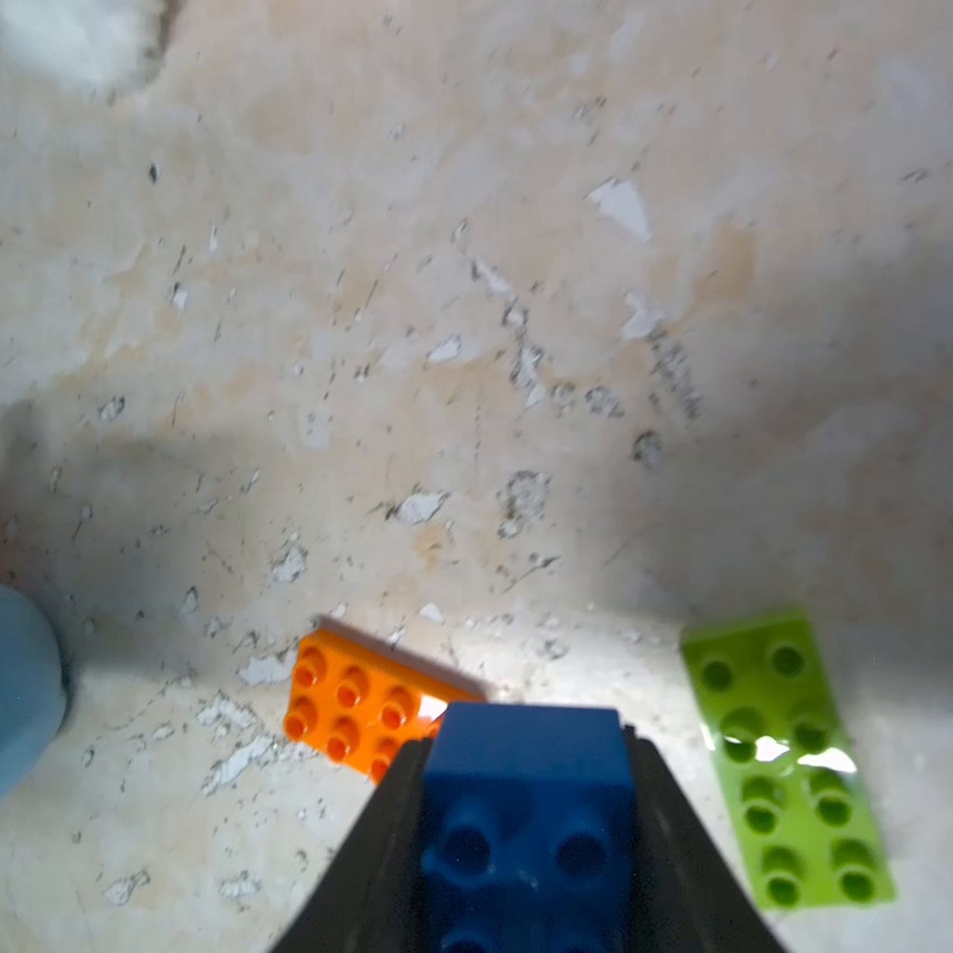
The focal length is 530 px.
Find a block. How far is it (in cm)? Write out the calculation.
Pixel: (797, 802)
Endpoints: (720, 786), (850, 746)
Size in pixels = sqrt((850 - 720)^2 + (786 - 746)^2) = 136 px
Real size ≈ 3.1 cm
Distance from the camera = focal length * real size / size in pixels = 530 * 3.1 / 136 = 12.1 cm
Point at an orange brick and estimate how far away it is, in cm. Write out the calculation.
Pixel: (363, 703)
Endpoints: (350, 765), (395, 661)
Size in pixels = sqrt((395 - 350)^2 + (765 - 661)^2) = 113 px
Real size ≈ 3.4 cm
Distance from the camera = focal length * real size / size in pixels = 530 * 3.4 / 113 = 15.9 cm
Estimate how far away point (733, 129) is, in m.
0.136
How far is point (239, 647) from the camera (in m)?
0.193
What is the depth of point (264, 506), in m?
0.187
